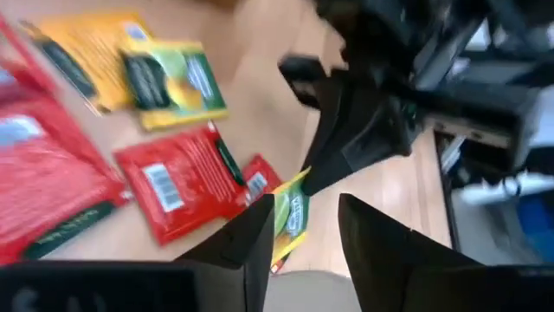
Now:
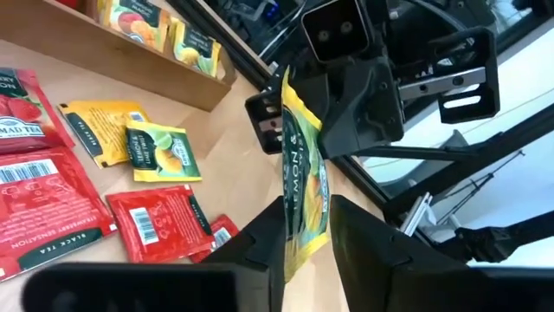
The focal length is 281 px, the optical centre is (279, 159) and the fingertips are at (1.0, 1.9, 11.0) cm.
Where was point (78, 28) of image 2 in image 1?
out of view
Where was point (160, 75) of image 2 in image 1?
out of view
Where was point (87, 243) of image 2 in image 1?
[100, 221]
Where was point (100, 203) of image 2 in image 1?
[107, 166]
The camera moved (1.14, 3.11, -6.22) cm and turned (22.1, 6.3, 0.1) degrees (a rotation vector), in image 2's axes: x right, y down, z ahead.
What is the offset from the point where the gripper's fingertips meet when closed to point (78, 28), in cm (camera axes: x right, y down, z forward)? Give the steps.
Same point in image 1: out of view, so can't triangulate
Depth by eye: about 24.3 cm
Right of the camera: about -17.7 cm
Down from the camera: about -11.5 cm
Offset = (right, down, depth) - fingertips = (-17.7, -11.5, 24.3) - (1.0, 1.9, 11.0) = (-18.7, -13.4, 13.3) cm
Between the fingers? no
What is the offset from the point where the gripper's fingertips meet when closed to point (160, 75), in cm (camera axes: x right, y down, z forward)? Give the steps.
Same point in image 1: out of view, so can't triangulate
Depth by eye: about 30.7 cm
Right of the camera = (x - centre x) * depth / focal length = (160 - 279) * 30.7 / 281 = -13.0 cm
Down from the camera = (y - centre y) * depth / focal length = (75 - 159) * 30.7 / 281 = -9.2 cm
Offset = (right, down, depth) - fingertips = (-13.0, -9.2, 30.7) - (1.0, 1.9, 11.0) = (-14.0, -11.1, 19.7) cm
Between the fingers? no
